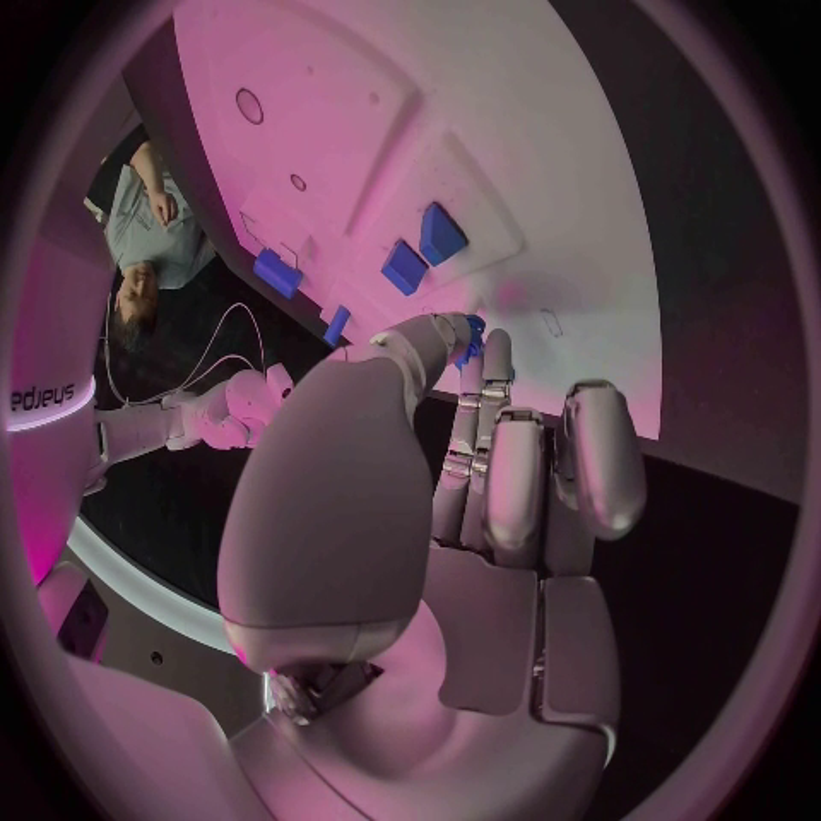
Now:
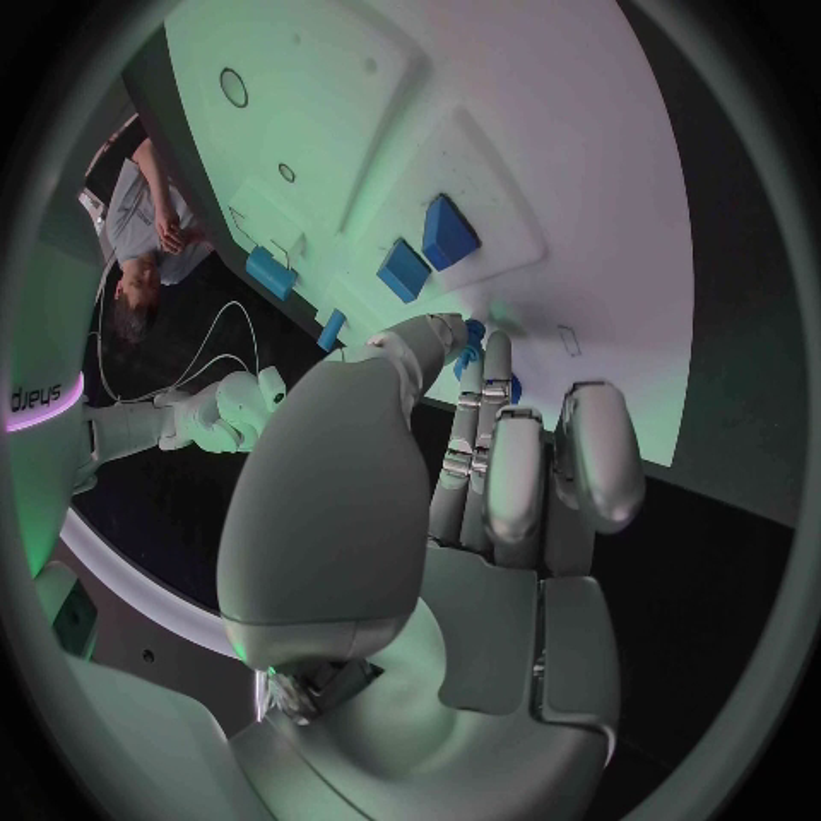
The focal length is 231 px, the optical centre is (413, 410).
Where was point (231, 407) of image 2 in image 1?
[241, 404]
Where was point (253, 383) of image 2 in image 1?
[261, 380]
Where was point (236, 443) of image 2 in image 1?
[246, 439]
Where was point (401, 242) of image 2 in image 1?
[401, 242]
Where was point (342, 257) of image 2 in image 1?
[348, 257]
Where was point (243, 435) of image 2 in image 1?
[252, 430]
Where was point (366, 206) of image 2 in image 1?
[370, 211]
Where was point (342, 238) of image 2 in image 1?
[348, 240]
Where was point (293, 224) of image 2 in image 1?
[302, 228]
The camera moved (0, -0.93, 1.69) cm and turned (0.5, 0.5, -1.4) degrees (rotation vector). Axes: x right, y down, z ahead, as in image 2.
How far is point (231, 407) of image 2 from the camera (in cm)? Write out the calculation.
In image 1: (241, 404)
Lens distortion: too large to triangulate
Estimated depth ≈ 33.2 cm
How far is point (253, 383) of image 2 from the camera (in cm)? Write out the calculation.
In image 1: (261, 380)
Lens distortion: too large to triangulate
Estimated depth ≈ 34.9 cm
